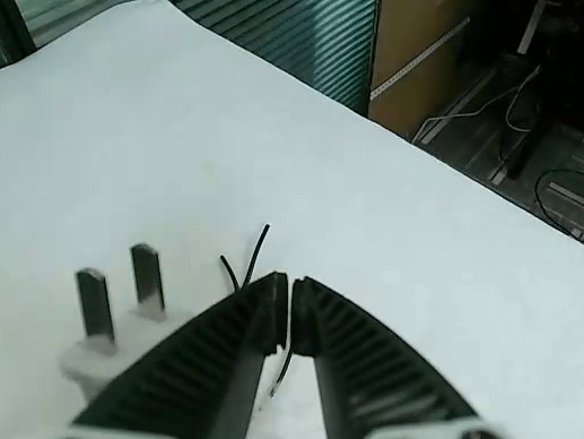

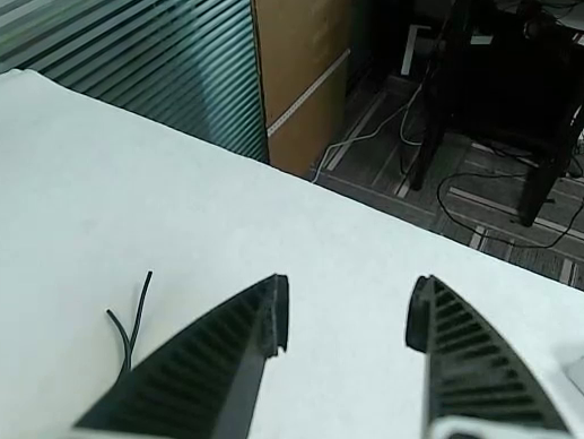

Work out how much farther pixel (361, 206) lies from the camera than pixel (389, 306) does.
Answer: 71 mm
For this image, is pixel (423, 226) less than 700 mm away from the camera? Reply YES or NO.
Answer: NO
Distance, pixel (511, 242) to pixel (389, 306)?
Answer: 1022 mm
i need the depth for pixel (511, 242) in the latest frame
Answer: 1331 mm
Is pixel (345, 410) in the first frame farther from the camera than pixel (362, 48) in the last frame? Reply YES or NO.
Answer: NO
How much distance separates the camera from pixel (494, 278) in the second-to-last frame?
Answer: 415 mm
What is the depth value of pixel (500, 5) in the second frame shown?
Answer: 1463 mm
